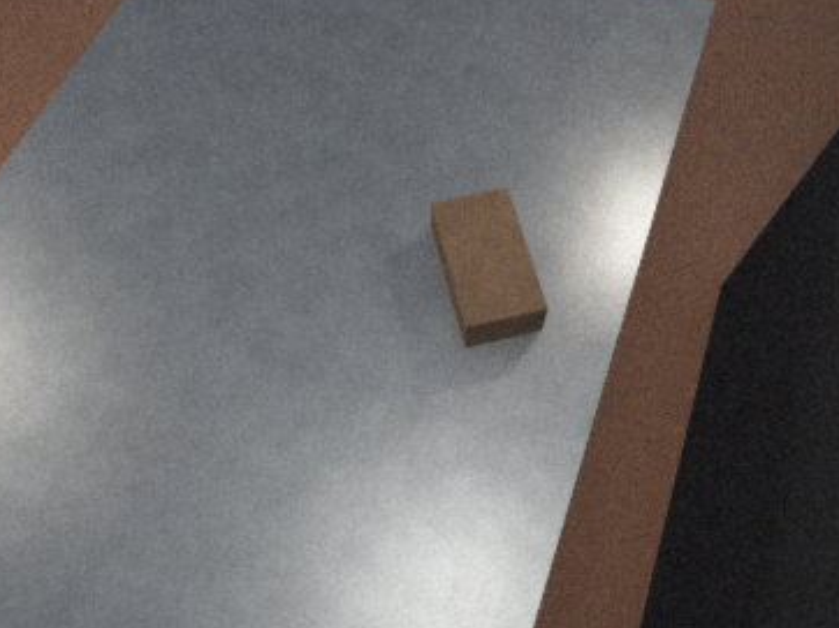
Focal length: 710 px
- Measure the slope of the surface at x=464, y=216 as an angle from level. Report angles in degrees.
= 0
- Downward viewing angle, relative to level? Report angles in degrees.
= 64
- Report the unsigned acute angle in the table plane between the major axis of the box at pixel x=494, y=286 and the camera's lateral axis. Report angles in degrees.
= 77
